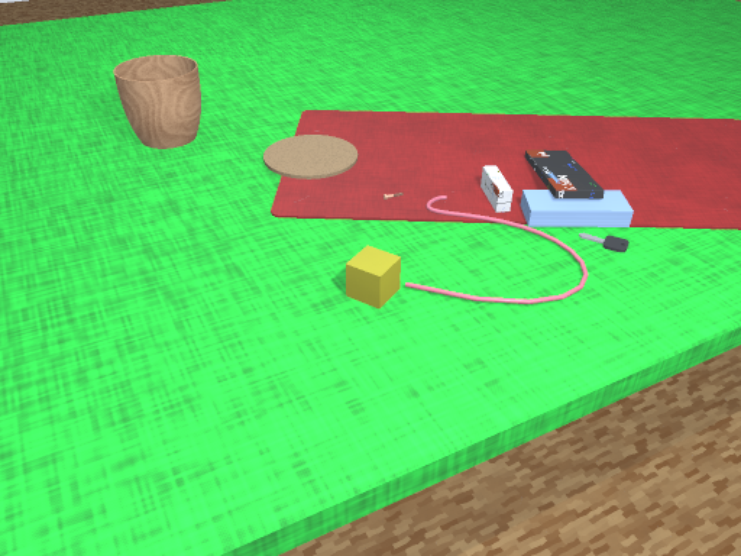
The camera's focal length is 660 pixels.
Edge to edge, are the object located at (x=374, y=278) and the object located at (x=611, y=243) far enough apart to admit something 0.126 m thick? Yes
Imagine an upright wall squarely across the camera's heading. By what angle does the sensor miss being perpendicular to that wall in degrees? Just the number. 54
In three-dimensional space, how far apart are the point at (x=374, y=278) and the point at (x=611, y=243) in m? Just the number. 0.232
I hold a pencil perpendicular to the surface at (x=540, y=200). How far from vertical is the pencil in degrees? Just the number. 0
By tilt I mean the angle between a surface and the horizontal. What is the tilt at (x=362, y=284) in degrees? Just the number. 90
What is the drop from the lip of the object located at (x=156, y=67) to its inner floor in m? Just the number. 0.077
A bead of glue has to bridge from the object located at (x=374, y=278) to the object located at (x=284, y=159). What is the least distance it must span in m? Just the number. 0.178
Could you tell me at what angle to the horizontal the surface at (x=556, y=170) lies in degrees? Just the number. 9
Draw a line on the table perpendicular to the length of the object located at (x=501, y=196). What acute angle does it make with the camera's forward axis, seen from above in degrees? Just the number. 82
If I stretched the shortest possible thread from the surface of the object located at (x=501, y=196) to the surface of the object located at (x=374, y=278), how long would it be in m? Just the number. 0.153
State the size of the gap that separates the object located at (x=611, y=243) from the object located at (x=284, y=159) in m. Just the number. 0.248
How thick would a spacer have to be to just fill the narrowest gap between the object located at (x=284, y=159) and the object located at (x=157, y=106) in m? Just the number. 0.090
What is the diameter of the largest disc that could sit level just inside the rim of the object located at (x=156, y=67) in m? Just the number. 0.086
